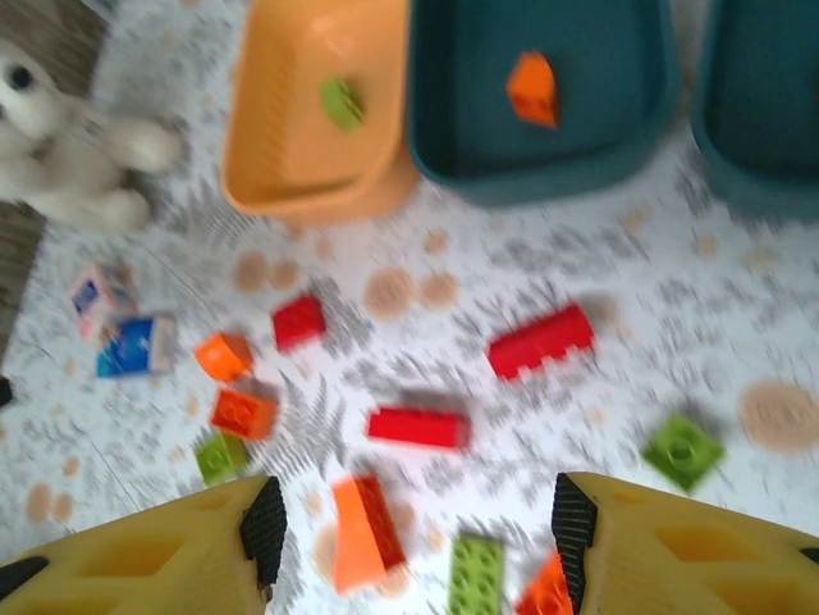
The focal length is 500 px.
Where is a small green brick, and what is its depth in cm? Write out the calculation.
Position in the image: (681, 451)
Edge pixels: (665, 474), (700, 430)
Size in the image = √((700 − 665)² + (474 − 430)²) = 56 px
Real size ≈ 3.0 cm
Distance = focal length × real size ÷ size in the image = 500 × 3.0 ÷ 56 = 26.8 cm
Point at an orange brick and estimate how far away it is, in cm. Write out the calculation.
Position in the image: (243, 415)
Edge pixels: (238, 436), (248, 395)
Size in the image = √((248 − 238)² + (436 − 395)²) = 42 px
Real size ≈ 3.3 cm
Distance = focal length × real size ÷ size in the image = 500 × 3.3 ÷ 42 = 39.3 cm
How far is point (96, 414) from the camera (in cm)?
49.8
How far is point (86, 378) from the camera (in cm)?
51.8
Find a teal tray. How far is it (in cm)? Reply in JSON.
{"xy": [609, 51], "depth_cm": 35.7}
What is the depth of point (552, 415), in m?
0.32
